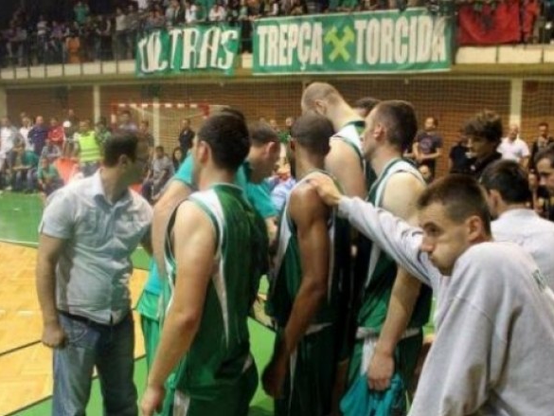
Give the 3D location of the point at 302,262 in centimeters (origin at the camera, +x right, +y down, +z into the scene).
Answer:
(9, 20, 252)

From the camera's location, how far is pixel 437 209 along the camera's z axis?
5.05 feet

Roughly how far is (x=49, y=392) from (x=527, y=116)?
11168mm

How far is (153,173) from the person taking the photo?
12.5 m

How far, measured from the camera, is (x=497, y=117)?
393 centimetres

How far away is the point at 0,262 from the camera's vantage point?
8335 millimetres

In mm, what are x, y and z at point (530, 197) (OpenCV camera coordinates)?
(1024, -42, 2742)

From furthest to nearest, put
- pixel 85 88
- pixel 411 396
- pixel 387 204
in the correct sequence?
1. pixel 85 88
2. pixel 411 396
3. pixel 387 204

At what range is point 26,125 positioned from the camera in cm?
1736

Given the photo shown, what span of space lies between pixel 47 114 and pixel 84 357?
21.6 metres

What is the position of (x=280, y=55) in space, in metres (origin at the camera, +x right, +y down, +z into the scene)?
(0.08, -3.22, 14.43)

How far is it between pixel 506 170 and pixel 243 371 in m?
1.27

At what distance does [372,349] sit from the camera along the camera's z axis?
2.61 metres

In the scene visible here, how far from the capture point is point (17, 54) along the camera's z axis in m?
22.2

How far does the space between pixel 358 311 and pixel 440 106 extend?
12240 millimetres

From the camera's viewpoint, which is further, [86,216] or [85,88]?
[85,88]

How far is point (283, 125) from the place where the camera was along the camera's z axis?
16.9 metres

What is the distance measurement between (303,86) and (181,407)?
14430mm

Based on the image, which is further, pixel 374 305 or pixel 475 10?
pixel 475 10

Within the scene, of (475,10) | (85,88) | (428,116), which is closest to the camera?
(475,10)

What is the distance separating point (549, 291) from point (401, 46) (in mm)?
11685

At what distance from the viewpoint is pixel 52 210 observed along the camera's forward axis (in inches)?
115

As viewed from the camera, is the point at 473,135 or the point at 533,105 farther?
the point at 533,105
